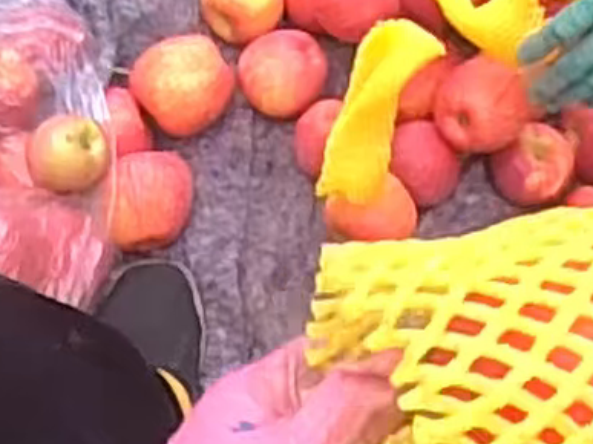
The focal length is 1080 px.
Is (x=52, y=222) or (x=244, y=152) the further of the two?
(x=244, y=152)

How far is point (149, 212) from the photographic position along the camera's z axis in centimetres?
90.2

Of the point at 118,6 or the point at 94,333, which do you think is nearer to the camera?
the point at 94,333

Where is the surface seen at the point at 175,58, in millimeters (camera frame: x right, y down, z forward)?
(-102, -138, 913)

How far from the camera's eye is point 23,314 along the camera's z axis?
488 millimetres

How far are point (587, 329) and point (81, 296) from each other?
2.145 feet

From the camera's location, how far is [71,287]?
0.849 metres

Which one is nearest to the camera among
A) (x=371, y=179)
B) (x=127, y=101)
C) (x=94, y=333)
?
(x=94, y=333)

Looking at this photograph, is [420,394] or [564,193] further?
[564,193]

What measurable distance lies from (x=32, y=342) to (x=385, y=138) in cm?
40.0

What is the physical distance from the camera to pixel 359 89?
2.676ft

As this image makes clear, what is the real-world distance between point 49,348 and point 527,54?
42.5 centimetres

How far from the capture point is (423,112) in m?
0.908

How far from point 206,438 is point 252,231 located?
62.8 centimetres

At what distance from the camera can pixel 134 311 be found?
92.6cm

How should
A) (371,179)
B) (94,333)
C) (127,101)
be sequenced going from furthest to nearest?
(127,101)
(371,179)
(94,333)

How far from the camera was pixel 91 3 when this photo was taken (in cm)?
97.4

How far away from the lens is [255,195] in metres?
0.949

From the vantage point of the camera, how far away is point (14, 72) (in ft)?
2.959

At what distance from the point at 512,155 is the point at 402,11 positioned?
157 mm

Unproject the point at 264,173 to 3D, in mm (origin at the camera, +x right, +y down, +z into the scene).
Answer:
(-29, -43, 966)

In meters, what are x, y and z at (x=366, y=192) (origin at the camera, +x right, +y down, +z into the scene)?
(0.055, -0.023, 0.839)
